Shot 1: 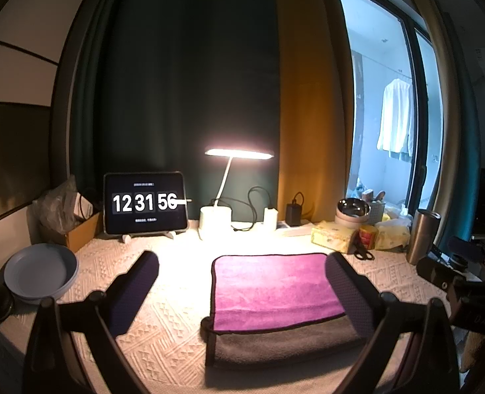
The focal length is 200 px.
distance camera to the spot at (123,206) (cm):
49.4
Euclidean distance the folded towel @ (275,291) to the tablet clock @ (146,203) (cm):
41.2
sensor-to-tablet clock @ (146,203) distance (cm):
53.0
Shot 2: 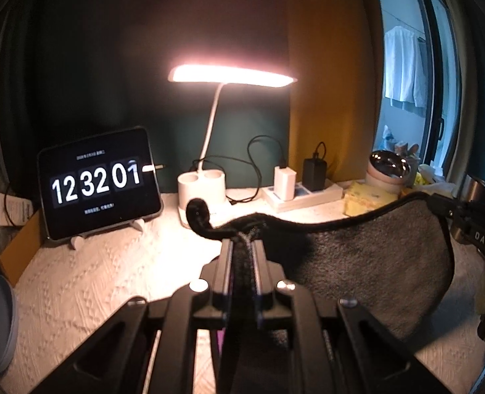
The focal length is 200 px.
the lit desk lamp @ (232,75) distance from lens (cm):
20.7
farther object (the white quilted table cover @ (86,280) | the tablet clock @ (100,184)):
tablet clock
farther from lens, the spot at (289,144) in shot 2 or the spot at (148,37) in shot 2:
spot at (289,144) in shot 2
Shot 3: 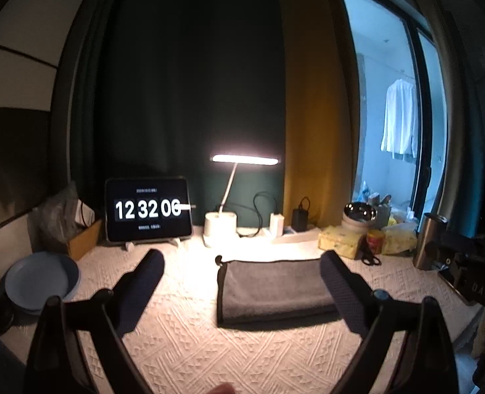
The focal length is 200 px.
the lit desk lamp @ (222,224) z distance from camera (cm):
56.8
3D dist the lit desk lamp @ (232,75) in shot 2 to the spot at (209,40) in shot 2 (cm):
17.9
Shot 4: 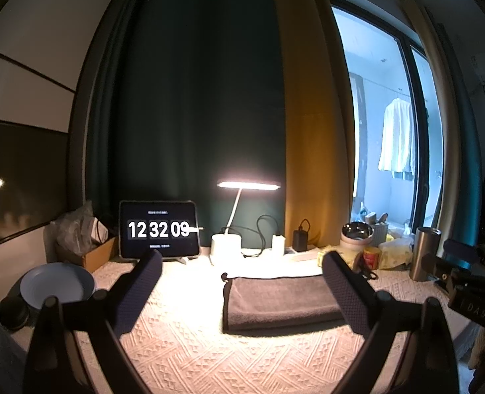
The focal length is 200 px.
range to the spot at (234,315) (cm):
32.4
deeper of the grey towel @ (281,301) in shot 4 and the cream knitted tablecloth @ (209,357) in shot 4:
grey towel
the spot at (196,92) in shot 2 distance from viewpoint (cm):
34.4
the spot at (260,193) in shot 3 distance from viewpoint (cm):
62.5
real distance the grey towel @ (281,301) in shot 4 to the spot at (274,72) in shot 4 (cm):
67.7
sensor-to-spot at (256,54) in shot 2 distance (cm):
32.4
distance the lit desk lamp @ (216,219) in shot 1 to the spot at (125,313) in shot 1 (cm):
51.7
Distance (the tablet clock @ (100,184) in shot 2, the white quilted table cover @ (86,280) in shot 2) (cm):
17.7
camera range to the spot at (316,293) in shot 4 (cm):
41.8
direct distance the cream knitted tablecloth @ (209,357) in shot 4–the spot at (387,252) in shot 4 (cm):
57.2
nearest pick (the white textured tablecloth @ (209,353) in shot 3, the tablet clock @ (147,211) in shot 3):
white textured tablecloth
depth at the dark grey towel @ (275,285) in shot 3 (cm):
37.9
